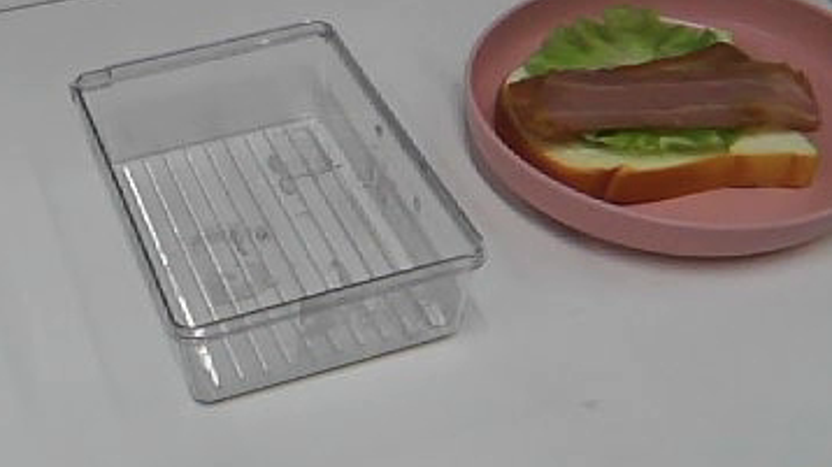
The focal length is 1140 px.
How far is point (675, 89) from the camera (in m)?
0.55
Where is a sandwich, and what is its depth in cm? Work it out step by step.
Location: (637, 108)
Edges: (498, 105), (816, 105)
Size in pixels = 816 - 498 = 318 px
Actual size: about 15.0 cm
Distance from the camera = focal length * actual size / size in pixels = 1140 * 15.0 / 318 = 53.8 cm
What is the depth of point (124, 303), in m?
0.52
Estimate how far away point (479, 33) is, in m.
0.66
